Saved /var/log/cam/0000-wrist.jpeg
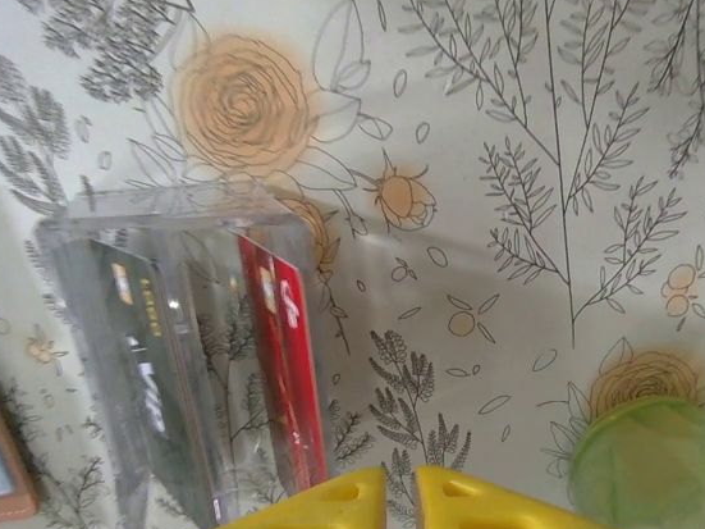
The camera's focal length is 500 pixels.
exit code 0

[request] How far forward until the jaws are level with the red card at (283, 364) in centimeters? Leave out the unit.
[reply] 6.1
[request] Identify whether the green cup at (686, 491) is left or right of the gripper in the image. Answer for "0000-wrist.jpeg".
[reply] right
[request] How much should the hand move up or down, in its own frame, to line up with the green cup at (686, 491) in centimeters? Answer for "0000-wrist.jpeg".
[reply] down by 3.7
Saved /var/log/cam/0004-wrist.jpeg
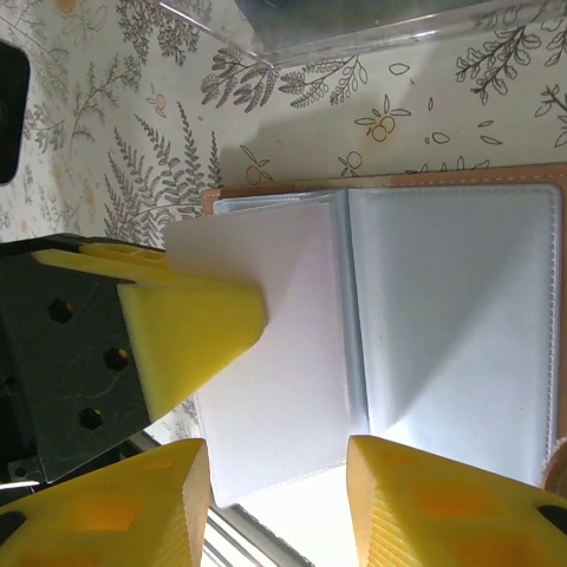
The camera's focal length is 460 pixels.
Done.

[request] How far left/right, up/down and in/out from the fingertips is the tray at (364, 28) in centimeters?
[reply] right by 2.7, up by 8.3 and forward by 8.5
